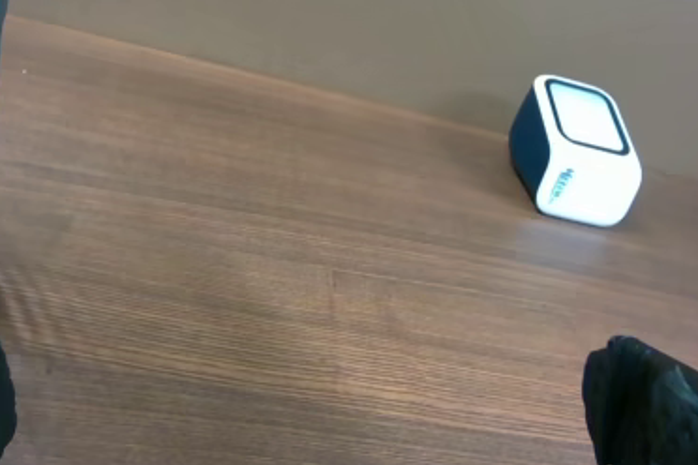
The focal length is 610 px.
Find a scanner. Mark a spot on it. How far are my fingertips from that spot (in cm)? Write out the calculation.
Where the fingertips would meet: at (300, 369), depth ~ 9.5 cm
Scanner: at (578, 149), depth ~ 51.8 cm
Ahead = object depth - fingertip depth = 51.8 - 9.5 = 42.3 cm
Right of the fingertips ~ 23.3 cm
Down from the fingertips ~ -3.8 cm
Distance = sqrt(ahead**2 + right**2 + down**2) = sqrt(42.3**2 + 23.3**2 + (-3.8)**2) = 48.4 cm
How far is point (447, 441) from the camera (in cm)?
30.9
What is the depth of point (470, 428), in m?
0.319
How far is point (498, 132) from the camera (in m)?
0.671
